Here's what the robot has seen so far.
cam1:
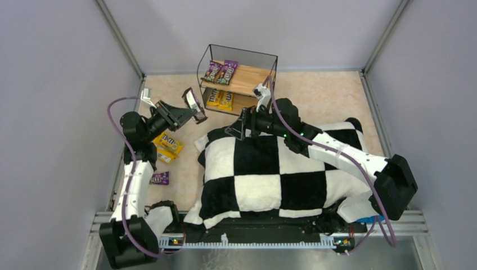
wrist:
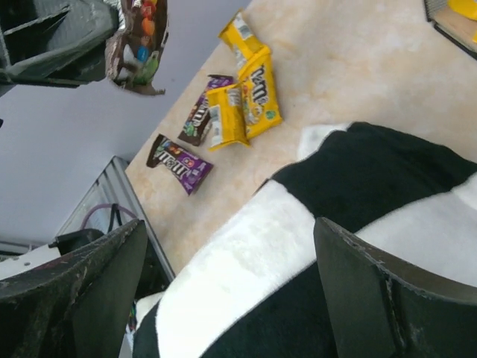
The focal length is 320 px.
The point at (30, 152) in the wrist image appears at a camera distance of 0.617 metres.
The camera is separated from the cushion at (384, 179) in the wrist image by 0.231 metres.
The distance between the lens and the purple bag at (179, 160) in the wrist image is 0.538 metres.
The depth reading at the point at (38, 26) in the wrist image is 0.198 metres.
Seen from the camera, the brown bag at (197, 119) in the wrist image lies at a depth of 0.549 metres.
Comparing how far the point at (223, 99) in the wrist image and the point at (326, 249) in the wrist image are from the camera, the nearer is the point at (326, 249) in the wrist image.
